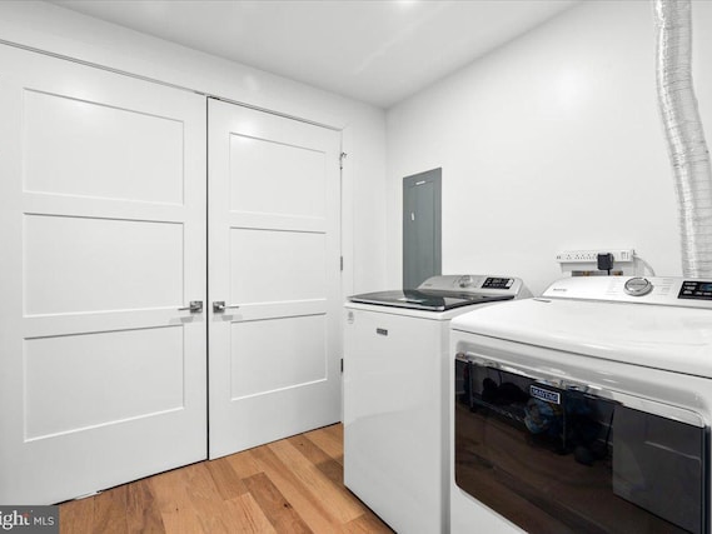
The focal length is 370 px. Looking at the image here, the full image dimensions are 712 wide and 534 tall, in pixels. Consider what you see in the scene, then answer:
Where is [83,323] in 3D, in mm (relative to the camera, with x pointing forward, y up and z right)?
(1917, -281, -1359)

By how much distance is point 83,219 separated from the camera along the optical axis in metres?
1.92

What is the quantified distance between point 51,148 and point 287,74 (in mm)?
1364

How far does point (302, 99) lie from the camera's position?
8.41 ft

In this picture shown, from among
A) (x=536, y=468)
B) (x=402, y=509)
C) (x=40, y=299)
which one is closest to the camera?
(x=536, y=468)

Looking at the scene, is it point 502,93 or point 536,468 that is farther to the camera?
point 502,93

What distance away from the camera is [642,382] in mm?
820

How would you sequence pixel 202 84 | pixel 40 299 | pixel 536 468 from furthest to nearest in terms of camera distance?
pixel 202 84, pixel 40 299, pixel 536 468

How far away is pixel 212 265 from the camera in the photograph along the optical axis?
2248 millimetres

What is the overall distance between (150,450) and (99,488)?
10.1 inches

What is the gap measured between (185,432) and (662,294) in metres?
2.39

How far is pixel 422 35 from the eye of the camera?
6.50ft

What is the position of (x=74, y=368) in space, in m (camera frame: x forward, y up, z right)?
(1.91, -0.50, -1.39)

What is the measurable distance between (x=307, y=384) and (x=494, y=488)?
1626mm

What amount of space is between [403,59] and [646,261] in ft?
5.59

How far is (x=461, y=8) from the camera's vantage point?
175 cm

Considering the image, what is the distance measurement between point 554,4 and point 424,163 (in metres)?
1.11

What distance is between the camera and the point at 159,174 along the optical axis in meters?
2.10

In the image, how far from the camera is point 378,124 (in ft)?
9.63

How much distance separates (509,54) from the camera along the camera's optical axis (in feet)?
6.58

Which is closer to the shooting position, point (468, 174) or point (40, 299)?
point (40, 299)

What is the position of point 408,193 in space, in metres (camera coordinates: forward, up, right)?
(2.74, 0.55, 0.40)

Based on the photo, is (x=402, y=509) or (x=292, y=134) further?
(x=292, y=134)
